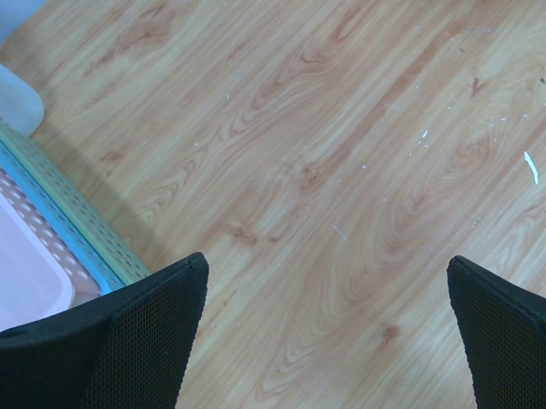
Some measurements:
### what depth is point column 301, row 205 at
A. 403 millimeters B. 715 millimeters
A. 403 millimeters

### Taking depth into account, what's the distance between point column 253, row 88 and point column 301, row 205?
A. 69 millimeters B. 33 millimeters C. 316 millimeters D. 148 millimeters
D. 148 millimeters

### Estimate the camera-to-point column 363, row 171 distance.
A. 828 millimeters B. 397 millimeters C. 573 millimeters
B. 397 millimeters

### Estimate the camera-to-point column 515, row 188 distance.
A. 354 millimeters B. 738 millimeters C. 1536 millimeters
A. 354 millimeters

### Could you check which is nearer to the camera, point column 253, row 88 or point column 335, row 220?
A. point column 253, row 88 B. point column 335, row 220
B. point column 335, row 220

